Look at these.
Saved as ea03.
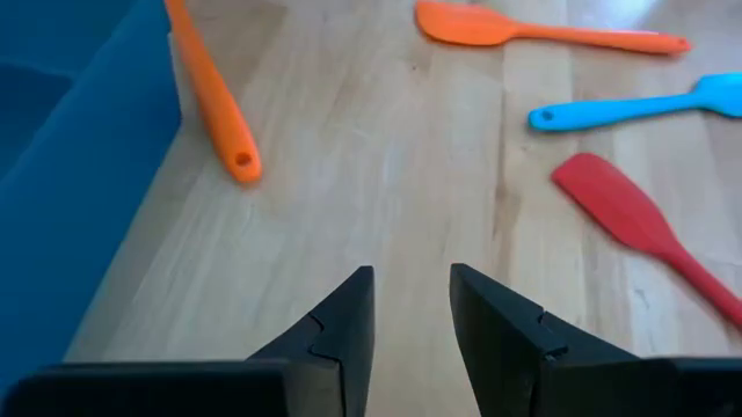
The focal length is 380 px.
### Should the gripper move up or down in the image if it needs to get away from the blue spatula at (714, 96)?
Down.

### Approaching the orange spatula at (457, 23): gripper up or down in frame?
Up.

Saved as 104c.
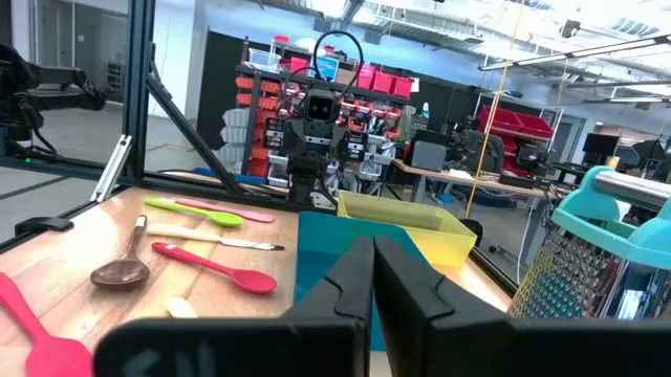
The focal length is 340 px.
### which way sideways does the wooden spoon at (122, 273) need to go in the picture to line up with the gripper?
Right.

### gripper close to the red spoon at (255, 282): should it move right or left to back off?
Right.

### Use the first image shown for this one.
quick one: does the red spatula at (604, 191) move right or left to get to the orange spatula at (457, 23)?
Left.

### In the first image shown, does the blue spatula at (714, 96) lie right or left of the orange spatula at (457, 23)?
Right.

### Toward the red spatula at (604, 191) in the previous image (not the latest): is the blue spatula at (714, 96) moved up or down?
Down.

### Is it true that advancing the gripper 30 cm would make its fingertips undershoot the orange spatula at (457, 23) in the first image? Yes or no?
No.

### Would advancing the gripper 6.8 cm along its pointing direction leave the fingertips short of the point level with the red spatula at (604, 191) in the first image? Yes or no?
Yes.

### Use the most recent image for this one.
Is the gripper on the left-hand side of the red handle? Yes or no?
No.

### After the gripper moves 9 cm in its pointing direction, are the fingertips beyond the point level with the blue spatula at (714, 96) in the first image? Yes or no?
No.

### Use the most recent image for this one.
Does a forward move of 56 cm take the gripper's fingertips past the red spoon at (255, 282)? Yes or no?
Yes.

